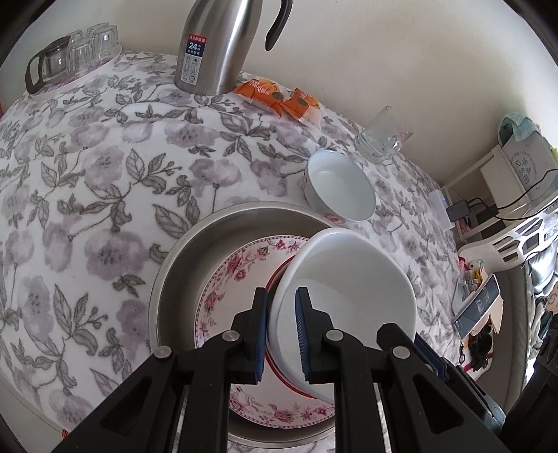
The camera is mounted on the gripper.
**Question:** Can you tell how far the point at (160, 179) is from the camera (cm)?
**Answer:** ~24 cm

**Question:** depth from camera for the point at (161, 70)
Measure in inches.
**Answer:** ~13 in

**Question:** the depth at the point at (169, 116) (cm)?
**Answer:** ~28 cm

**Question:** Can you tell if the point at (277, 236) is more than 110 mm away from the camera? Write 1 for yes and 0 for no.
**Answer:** 1

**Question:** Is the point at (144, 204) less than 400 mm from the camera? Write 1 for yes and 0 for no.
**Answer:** 1

